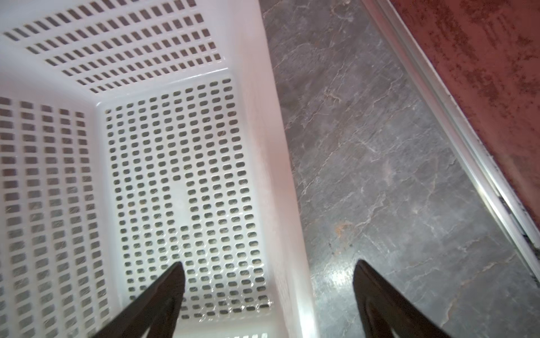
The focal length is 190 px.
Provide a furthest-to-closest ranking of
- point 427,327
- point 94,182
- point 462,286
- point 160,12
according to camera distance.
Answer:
1. point 94,182
2. point 462,286
3. point 160,12
4. point 427,327

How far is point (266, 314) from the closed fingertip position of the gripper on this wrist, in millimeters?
166

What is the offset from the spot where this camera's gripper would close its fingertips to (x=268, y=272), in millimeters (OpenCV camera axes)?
(3, 65, 122)

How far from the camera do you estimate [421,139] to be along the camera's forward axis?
0.205 meters

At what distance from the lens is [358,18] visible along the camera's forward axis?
216 mm

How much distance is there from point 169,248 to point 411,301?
27.8 cm

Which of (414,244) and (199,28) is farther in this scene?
(414,244)

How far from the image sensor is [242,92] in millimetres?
224

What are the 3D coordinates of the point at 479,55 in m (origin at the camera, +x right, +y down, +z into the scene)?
(0.222, -0.106, 0.197)

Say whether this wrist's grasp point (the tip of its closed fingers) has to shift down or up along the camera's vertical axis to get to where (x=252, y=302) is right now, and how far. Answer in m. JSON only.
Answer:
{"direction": "down", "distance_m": 0.099}

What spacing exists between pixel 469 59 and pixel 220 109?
0.927 feet

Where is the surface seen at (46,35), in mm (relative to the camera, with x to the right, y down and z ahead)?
(-190, -104, 162)

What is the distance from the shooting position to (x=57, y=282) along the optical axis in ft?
0.619

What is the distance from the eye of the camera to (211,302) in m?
0.224

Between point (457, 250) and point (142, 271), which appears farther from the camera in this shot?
point (142, 271)

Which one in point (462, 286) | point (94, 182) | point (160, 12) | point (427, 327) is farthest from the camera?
point (94, 182)

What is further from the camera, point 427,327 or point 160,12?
point 160,12

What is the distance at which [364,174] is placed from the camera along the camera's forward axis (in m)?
0.210

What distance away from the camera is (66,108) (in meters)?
0.214

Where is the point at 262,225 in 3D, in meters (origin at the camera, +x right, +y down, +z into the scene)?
(-0.005, 0.065, 0.214)

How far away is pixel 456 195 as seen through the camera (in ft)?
0.658

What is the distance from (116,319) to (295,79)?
0.227m

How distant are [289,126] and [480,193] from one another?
21.1cm

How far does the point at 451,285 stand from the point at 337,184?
15.1 cm

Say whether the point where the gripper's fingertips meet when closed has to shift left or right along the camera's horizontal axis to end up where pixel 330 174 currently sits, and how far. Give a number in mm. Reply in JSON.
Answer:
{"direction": "right", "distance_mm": 72}

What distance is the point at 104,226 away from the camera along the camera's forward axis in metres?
0.237

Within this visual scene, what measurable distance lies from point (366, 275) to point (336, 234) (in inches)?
5.35
